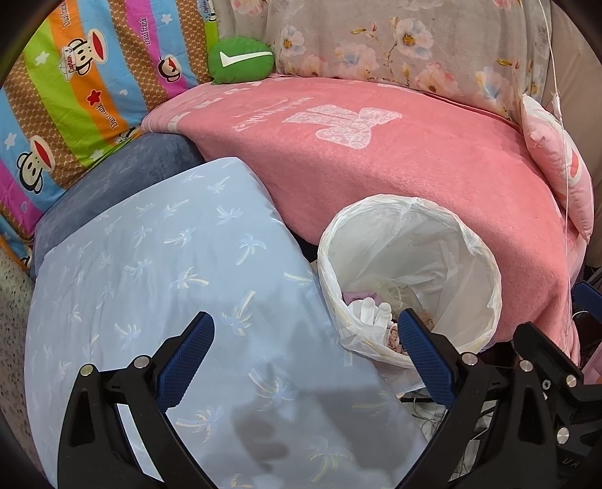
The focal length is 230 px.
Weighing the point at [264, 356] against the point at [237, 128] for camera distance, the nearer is the point at [264, 356].
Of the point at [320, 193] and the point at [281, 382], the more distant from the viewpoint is the point at [320, 193].
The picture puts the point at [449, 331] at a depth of 29.4 cm.
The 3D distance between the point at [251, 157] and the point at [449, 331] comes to 52.4 cm.
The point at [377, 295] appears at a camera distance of 41.2 cm.
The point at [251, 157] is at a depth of 49.3 cm.
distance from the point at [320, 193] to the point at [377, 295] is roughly 22.3 cm
